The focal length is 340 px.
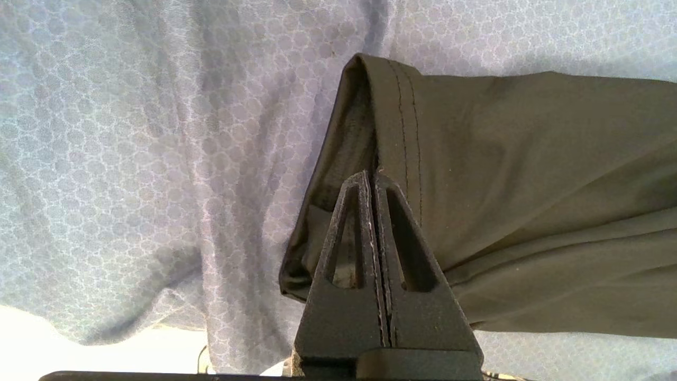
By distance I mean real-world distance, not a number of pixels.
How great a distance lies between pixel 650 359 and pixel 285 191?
1.132 feet

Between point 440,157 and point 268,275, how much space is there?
0.362ft

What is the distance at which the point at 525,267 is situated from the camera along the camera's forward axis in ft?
0.618

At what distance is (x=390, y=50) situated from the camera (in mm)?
173

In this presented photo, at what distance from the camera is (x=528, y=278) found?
19.2 cm

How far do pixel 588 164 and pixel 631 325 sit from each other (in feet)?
0.496

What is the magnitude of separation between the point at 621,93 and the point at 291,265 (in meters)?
0.210

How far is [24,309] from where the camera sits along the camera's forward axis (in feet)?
0.619

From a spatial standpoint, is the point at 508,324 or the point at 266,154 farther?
the point at 508,324

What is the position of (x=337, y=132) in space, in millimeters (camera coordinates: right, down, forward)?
(0, -30, 161)

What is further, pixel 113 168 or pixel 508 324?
pixel 508 324

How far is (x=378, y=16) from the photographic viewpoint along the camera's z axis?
0.518 feet

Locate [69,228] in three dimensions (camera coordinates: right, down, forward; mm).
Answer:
(-125, 15, 159)

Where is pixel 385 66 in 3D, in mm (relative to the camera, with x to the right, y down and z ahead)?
(20, -56, 150)

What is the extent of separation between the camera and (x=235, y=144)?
5.46 inches

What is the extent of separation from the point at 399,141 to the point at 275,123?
59mm

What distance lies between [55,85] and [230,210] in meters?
0.091

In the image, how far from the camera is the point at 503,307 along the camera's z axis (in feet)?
0.642

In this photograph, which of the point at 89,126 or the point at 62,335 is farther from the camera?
the point at 62,335

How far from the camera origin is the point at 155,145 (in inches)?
6.19

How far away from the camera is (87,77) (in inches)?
5.65
